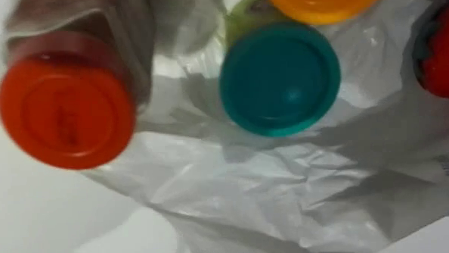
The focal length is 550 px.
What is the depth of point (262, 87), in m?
0.22
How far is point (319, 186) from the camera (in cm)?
23.1
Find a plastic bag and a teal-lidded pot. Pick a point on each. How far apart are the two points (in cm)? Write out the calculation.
Plastic bag: at (303, 200), depth ≈ 22.9 cm
Teal-lidded pot: at (280, 82), depth ≈ 21.9 cm
Difference in the image plane ≈ 4.8 cm
Depth difference = 22.9 - 21.9 = 1.0 cm
Distance = √(difference in the image plane² + depth difference²) = √(4.8² + 1.0²) = 4.9 cm
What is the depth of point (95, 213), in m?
0.35
